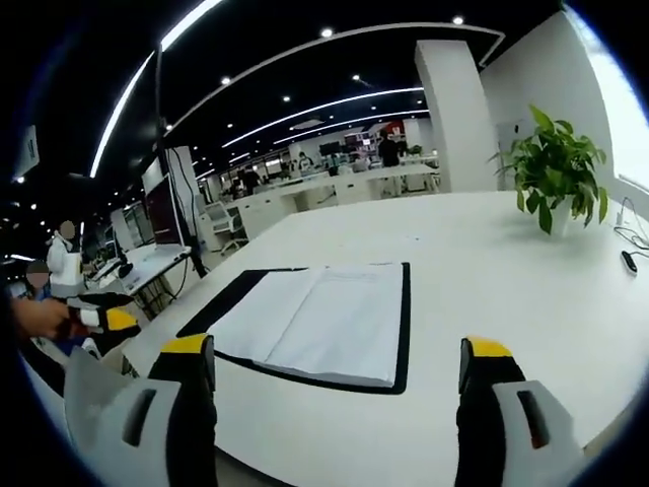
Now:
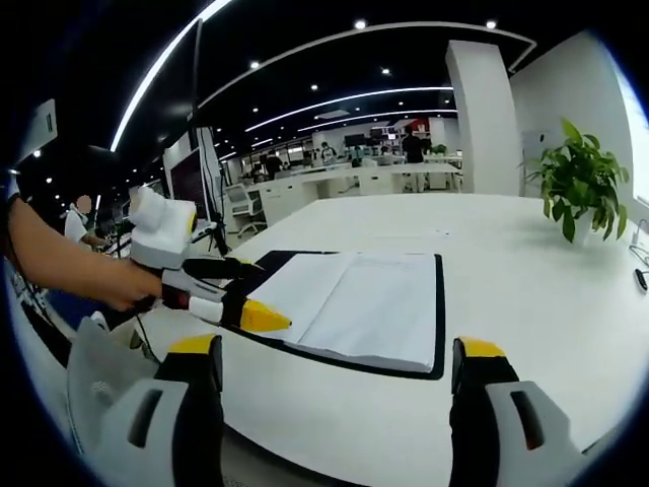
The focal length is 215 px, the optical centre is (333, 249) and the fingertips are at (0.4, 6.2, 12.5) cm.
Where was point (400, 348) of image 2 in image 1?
[361, 364]
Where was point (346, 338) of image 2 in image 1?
[310, 355]
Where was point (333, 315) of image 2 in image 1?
[298, 332]
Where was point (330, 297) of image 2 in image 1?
[296, 315]
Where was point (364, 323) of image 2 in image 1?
[327, 339]
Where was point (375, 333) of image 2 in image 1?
[338, 348]
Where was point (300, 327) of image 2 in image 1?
[268, 346]
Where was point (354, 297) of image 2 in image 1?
[319, 314]
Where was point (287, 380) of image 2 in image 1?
[257, 397]
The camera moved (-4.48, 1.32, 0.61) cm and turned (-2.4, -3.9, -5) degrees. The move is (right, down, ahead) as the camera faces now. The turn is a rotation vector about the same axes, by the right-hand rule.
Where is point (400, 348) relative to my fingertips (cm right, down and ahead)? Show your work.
In image 1: (361, 364)
Lens distortion: too large to triangulate
Estimated depth ~ 24.0 cm
Right of the camera ~ 8.5 cm
Down from the camera ~ 12.5 cm
Offset = (right, down, depth) - fingertips = (8.5, 12.5, 24.0) - (0.4, 6.2, 12.5) = (8.1, 6.3, 11.5) cm
Between the fingers? no
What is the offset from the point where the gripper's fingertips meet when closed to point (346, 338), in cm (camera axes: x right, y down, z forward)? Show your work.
In image 1: (310, 355)
Lens distortion: too large to triangulate
Estimated depth ~ 27.7 cm
Right of the camera ~ 1.8 cm
Down from the camera ~ 12.2 cm
Offset = (right, down, depth) - fingertips = (1.8, 12.2, 27.7) - (0.4, 6.2, 12.5) = (1.4, 6.0, 15.2) cm
Between the fingers? no
